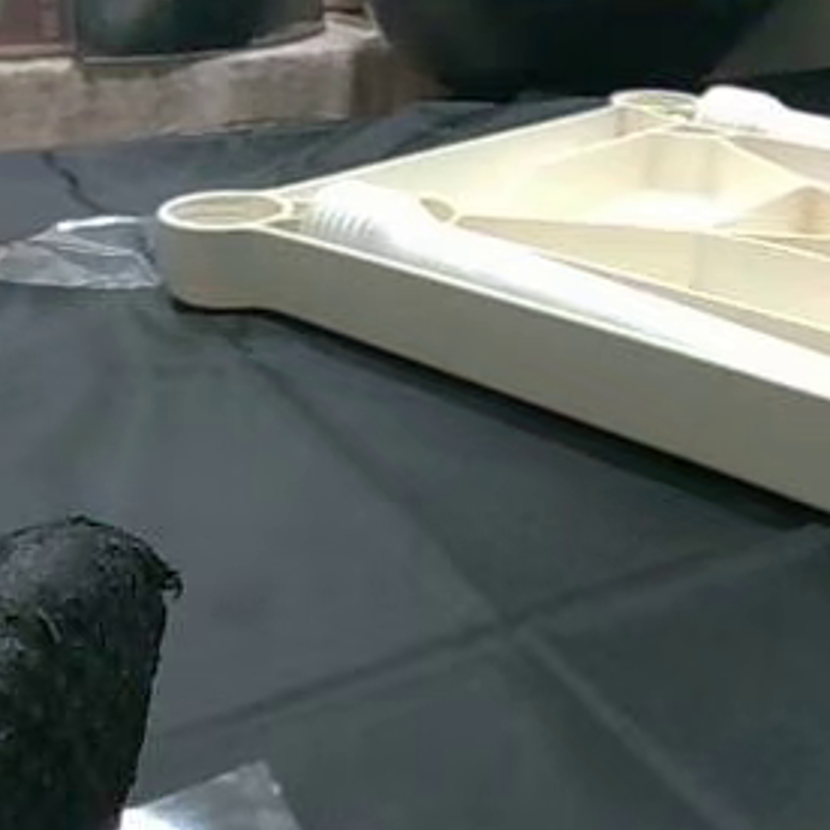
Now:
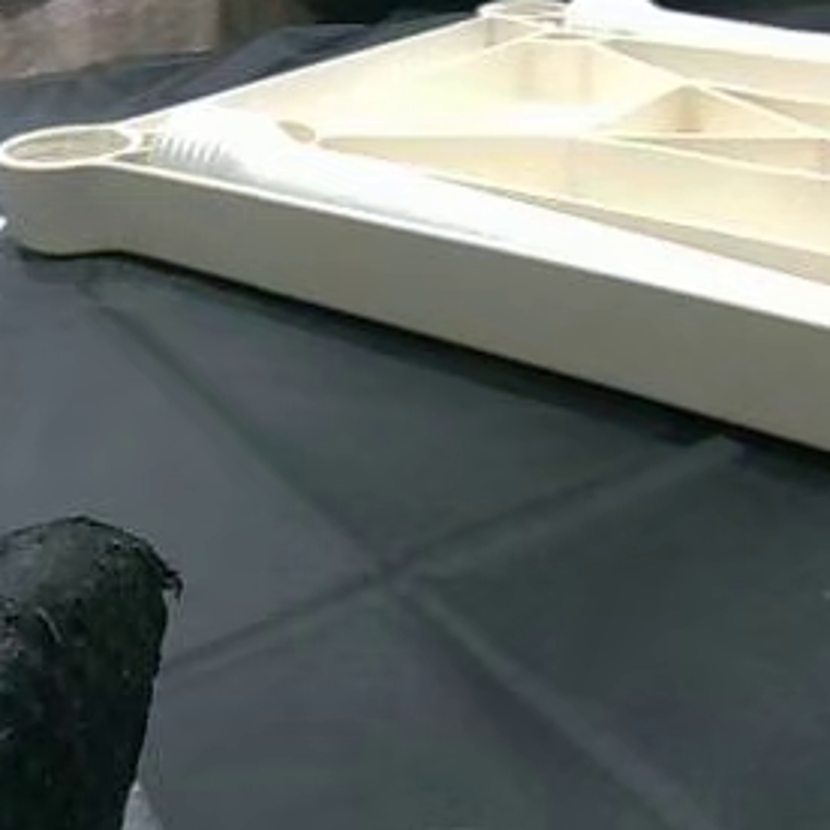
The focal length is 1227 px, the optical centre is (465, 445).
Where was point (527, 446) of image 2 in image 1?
[640, 517]
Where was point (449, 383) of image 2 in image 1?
[569, 453]
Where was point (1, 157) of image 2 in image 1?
[164, 216]
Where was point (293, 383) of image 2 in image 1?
[424, 442]
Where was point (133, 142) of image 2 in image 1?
[285, 210]
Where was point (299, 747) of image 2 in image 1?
[426, 773]
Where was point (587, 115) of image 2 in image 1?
[708, 206]
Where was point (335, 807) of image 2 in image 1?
[458, 829]
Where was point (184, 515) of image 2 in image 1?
[324, 556]
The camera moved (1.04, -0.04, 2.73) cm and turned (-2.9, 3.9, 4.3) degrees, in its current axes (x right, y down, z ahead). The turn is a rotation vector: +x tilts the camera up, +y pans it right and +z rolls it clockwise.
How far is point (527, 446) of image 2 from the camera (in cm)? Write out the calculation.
Same point in image 1: (640, 517)
Lens distortion: small
Without the rotation = (640, 517) rotated by (2.9, -3.9, -4.3) degrees = (558, 444)
Disparity in x = 558 - 527 = 31 px
Pixels from centre = 558 - 465 = 93 px
Depth = (focal length × move right - pixels from centre × move ahead) / disparity = (1227 × 1.04 - 93 × 2.73) / 31 = (1276.08 - 253.89) / 31 = 1022.19 / 31 = 33.0 cm
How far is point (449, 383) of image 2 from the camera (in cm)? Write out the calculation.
Same point in image 1: (569, 453)
Lens distortion: small
Without the rotation = (569, 453) rotated by (2.9, -3.9, -4.3) degrees = (483, 386)
Disparity in x = 483 - 449 = 34 px
Pixels from centre = 483 - 465 = 18 px
Depth = (focal length × move right - pixels from centre × move ahead) / disparity = (1227 × 1.04 - 18 × 2.73) / 34 = (1276.08 - 49.14) / 34 = 1226.94 / 34 = 36.1 cm
